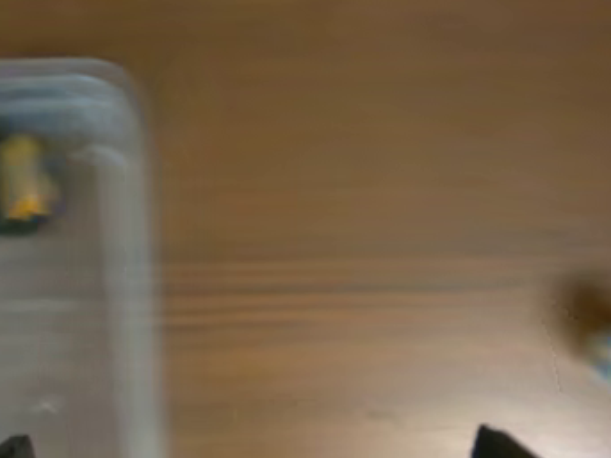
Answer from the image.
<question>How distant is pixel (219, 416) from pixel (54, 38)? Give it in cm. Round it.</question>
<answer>About 23 centimeters</answer>
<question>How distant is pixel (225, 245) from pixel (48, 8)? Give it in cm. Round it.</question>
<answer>About 16 centimeters</answer>
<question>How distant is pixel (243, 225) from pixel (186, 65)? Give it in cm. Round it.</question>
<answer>About 9 centimeters</answer>
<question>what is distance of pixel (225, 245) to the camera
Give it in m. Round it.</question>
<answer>About 0.32 meters</answer>
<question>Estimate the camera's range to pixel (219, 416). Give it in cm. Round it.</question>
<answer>About 32 centimeters</answer>
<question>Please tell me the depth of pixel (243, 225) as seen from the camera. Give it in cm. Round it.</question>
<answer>About 32 centimeters</answer>
